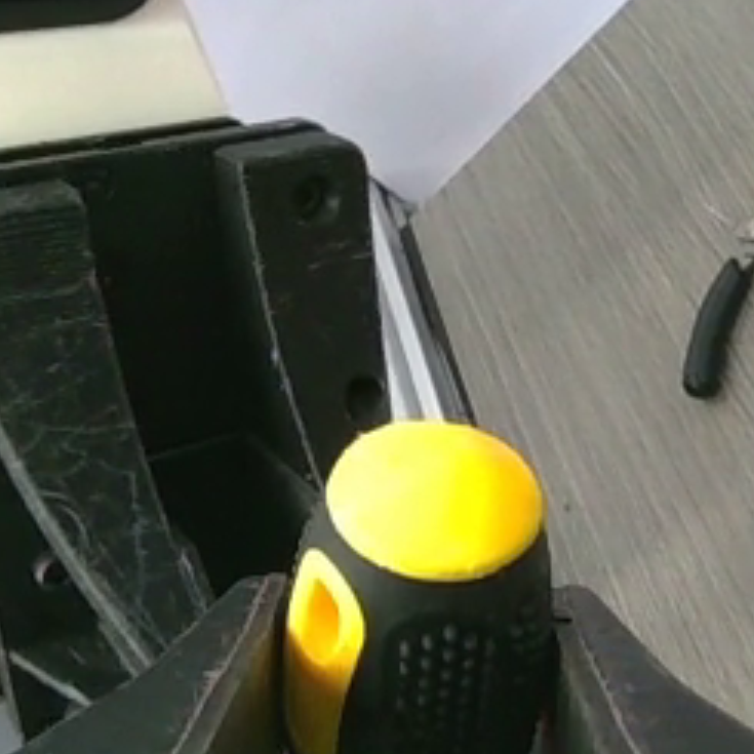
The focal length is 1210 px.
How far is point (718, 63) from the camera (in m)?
0.531
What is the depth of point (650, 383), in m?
0.488
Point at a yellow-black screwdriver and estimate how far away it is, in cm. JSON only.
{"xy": [420, 617], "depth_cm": 11.2}
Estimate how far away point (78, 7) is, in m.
0.182
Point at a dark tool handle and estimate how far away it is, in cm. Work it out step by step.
Pixel: (706, 358)
Edges: (695, 394), (739, 256)
Size in the image = sqrt((739 - 695)^2 + (394 - 256)^2) = 145 px
Actual size ≈ 5.8 cm
Distance = focal length * actual size / size in the image = 1210 * 5.8 / 145 = 48.4 cm
